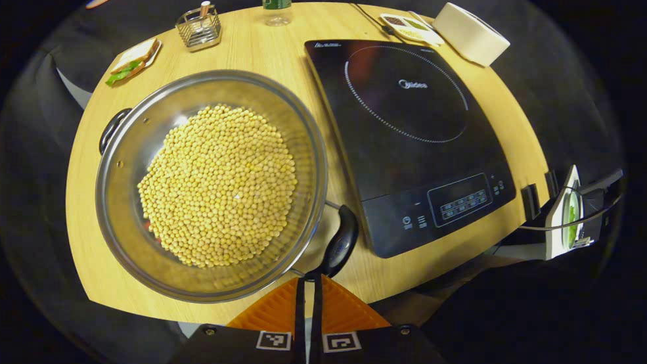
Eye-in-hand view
need distance pixel (180,105) to pixel (297,42)
Answer in m.
Roughly 0.243 meters.

If I'm looking through this camera, how far away is pixel (180,105) (m)?
Roughly 0.186 meters.

distance camera pixel (460,89)
Answer in m.
Roughly 0.237 meters.

How far back from the lens is pixel (219,206) (m)?
Roughly 0.196 meters.

what is distance between pixel (460,89) and pixel (303,150)
Answer in m.
Roughly 0.261 meters.

Which is farther away in this picture, pixel (303,150) or pixel (401,92)?
Pixel (401,92).

How far into the scene is pixel (297,42), counting from the camera (m)?
Roughly 0.294 meters.

Pixel (442,246) closer than 0.4 meters to the lens?
Yes.

